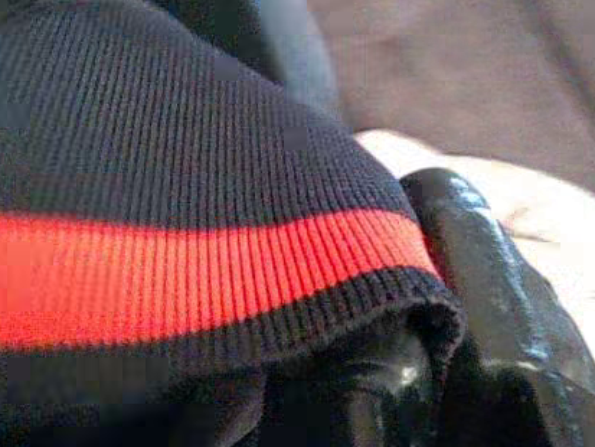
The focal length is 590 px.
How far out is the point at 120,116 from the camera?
74 mm

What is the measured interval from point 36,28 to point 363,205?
0.051 meters

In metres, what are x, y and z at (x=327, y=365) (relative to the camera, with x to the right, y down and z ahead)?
(0.003, 0.014, 0.057)

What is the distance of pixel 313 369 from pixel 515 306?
23mm

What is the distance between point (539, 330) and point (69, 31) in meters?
0.071

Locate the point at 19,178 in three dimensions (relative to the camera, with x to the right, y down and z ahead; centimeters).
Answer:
(-3.2, -0.5, 6.8)

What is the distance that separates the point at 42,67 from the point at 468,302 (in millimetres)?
61

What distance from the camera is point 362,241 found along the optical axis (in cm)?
6.1

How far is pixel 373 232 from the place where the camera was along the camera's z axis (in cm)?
6.2

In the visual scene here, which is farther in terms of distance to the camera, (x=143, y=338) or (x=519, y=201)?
(x=519, y=201)

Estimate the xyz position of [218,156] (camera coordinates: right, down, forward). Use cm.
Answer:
(-1.0, -0.8, 7.2)

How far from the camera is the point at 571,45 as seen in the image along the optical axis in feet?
2.630

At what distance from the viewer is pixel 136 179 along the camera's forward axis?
0.069 metres

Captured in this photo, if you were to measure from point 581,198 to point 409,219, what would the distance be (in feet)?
2.496

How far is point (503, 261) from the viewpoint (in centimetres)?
6.6

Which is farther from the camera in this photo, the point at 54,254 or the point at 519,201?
the point at 519,201

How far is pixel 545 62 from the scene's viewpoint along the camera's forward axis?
0.808 metres

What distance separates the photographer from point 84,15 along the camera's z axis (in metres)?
0.082

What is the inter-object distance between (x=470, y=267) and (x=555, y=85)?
84.9 cm

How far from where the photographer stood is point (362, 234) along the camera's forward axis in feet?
0.203
